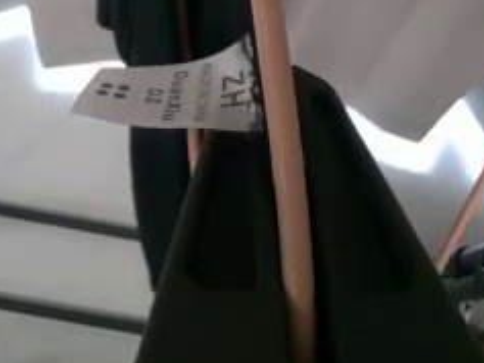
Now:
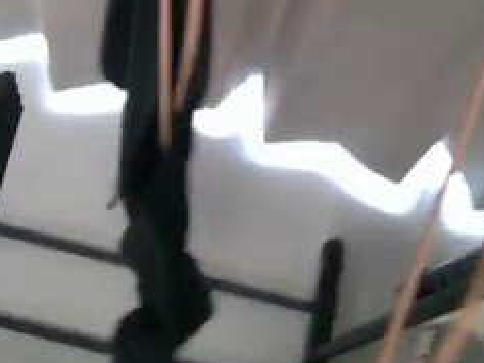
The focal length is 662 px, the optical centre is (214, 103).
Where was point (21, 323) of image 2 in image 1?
[36, 309]
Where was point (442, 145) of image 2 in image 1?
[466, 101]
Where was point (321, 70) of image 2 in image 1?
[330, 24]
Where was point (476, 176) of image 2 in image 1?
out of view
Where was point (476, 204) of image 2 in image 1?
out of view
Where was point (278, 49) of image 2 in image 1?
[282, 5]
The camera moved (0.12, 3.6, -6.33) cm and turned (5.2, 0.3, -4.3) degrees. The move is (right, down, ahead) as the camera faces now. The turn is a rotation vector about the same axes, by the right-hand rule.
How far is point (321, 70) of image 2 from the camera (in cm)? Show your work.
Match in image 1: (330, 24)
Lens distortion: small
Without the rotation = (330, 24) rotated by (-5.2, -0.3, 4.3) degrees = (329, 93)
Disparity in y = 93 - 70 = 23 px
Pixels from centre = 93 - 103 = -10 px
Depth = (focal length * move down - pixels from centre * move ahead) / disparity = (662 * 3.6 - (-10) * (-6.33)) / 23 = (2383.2 - 63.3) / 23 = 2319.9 / 23 = 100.9 cm
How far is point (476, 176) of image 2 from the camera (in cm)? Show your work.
Match in image 1: out of view, so can't triangulate
Estimated depth ~ 111.7 cm
